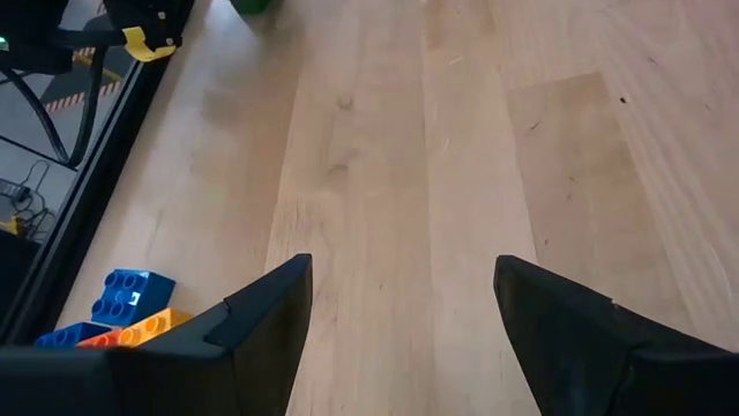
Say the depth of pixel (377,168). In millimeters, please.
The camera is 215mm from pixel (377,168).
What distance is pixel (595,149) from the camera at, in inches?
That's 6.9in.
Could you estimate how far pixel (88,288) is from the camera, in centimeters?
I'd estimate 25.0cm.
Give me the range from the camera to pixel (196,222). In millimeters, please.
Around 245mm.
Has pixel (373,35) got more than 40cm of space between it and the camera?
no
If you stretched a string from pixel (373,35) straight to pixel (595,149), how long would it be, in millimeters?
About 175mm, straight-line.
